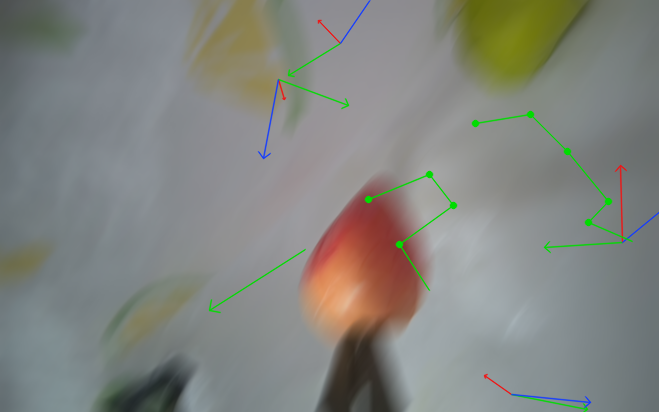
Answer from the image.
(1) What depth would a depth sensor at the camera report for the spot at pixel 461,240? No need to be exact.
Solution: 17 centimetres
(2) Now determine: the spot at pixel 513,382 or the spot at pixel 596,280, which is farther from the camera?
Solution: the spot at pixel 513,382
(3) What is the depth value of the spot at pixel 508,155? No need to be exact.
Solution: 15 centimetres
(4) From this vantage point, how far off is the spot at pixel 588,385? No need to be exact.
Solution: 12 centimetres
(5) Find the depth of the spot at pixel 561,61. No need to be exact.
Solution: 14 centimetres
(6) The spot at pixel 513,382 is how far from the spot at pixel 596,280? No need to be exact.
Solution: 7 centimetres
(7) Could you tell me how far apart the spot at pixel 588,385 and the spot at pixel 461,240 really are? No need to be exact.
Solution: 9 centimetres
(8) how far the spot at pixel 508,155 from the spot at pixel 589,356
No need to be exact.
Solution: 11 centimetres
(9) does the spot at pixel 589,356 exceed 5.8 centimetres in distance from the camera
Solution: yes
